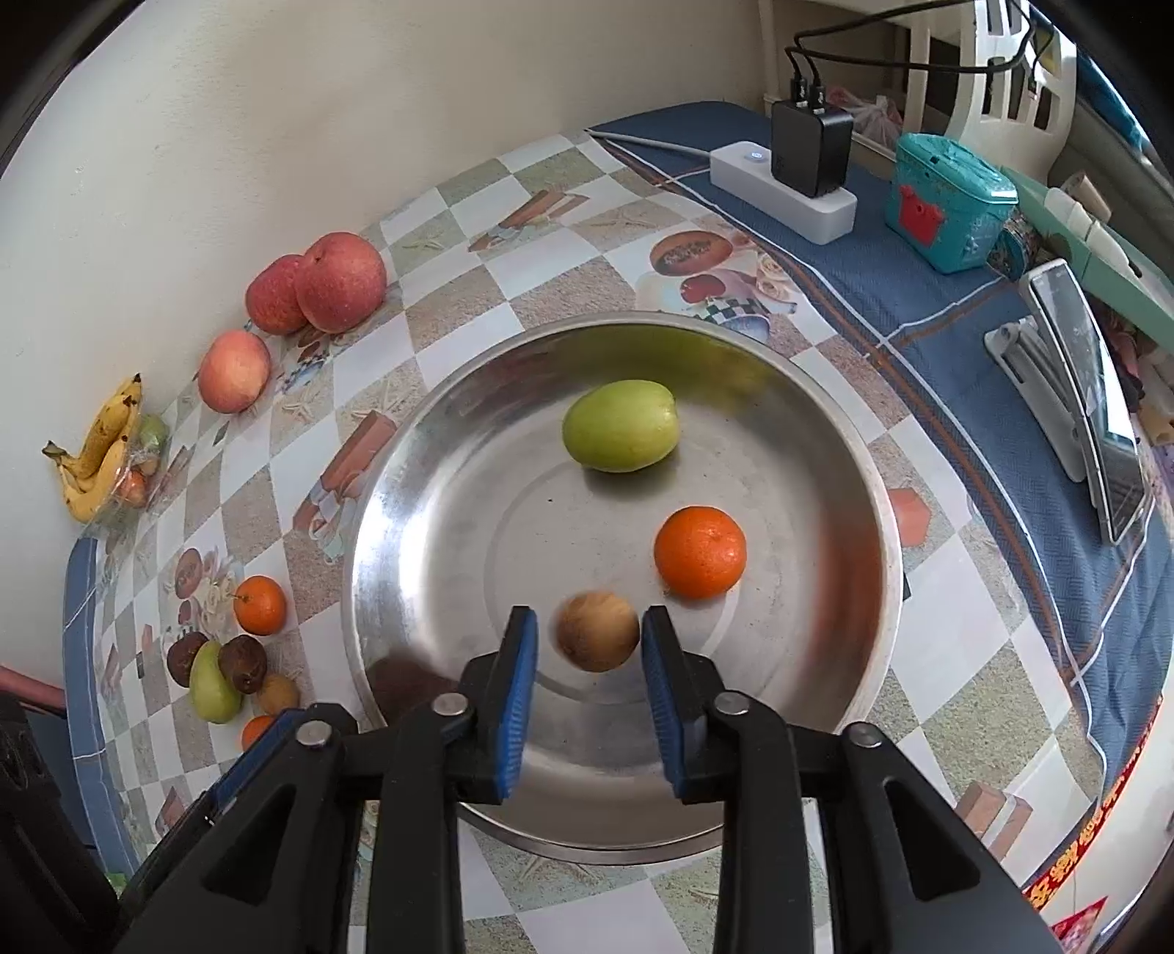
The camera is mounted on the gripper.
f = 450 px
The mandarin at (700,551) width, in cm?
3.5 cm
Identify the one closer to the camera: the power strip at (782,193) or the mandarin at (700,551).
The mandarin
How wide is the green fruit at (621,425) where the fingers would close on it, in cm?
5.0 cm
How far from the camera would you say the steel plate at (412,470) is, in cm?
20.7 cm
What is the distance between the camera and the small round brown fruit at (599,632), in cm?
11.5 cm
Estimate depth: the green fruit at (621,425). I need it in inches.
7.0 in
